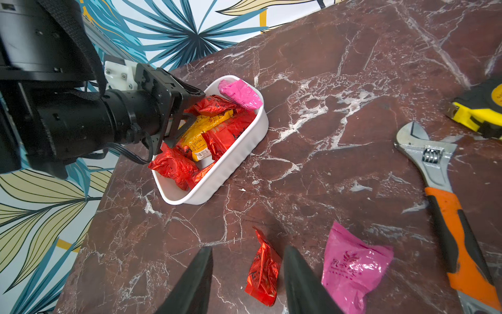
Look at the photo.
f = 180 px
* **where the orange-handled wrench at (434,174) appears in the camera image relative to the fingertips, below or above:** above
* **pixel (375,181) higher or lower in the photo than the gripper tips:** higher
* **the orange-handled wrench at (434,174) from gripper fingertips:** 25 cm
